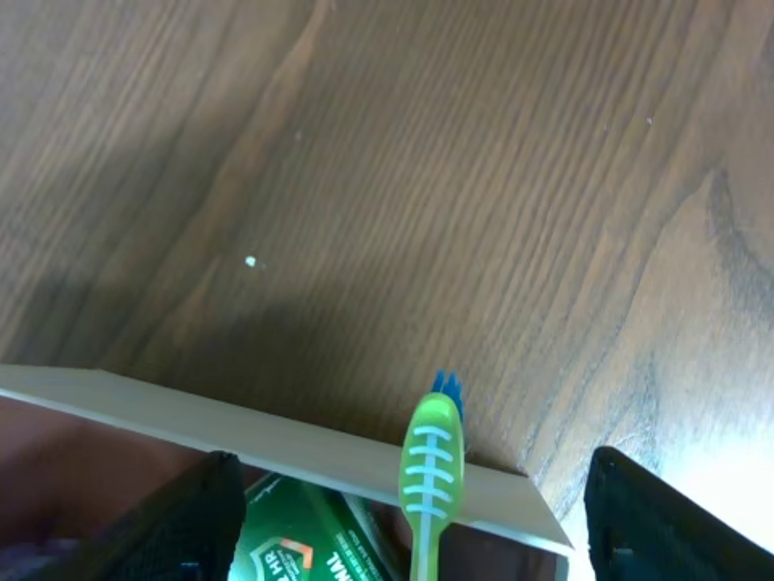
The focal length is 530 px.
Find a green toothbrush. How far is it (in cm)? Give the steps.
Position in the image: (434, 441)
Endpoints: (401, 474), (462, 478)
Size in the image = √((462 − 401)² + (478 − 474)²) = 61 px
Actual size ≈ 1.2 cm
Depth = focal length × actual size ÷ size in the image = 530 × 1.2 ÷ 61 = 10.4 cm
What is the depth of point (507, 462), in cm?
20.0
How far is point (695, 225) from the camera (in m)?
0.21
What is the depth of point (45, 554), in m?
0.21
